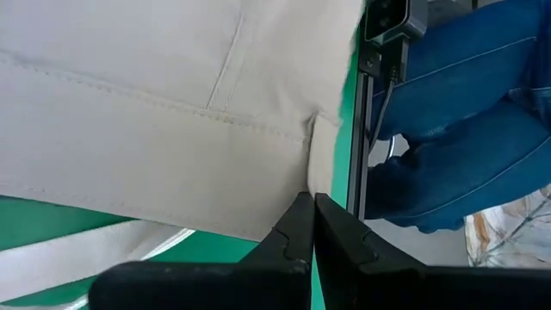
Distance of pixel 421,166 from the lens?
A. 10.1 in
B. 20.8 in
B. 20.8 in

Distance of pixel 471,275 from the lens?
A. 0.9 in
B. 1.3 in
B. 1.3 in

Distance of pixel 418,190 from the lens?
A. 41.0 in
B. 20.4 in
B. 20.4 in

Distance of pixel 363,170 from the lens?
A. 5.4 in
B. 9.7 in
B. 9.7 in

Distance of pixel 472,71 from the lens?
A. 20.2 in
B. 11.2 in
A. 20.2 in

Distance of pixel 369,240 from the lens?
A. 2.7 in
B. 5.7 in
A. 2.7 in

Give the depth of pixel 420,34 relative to the camera.
A. 13.7 in
B. 8.9 in
C. 21.3 in
B. 8.9 in

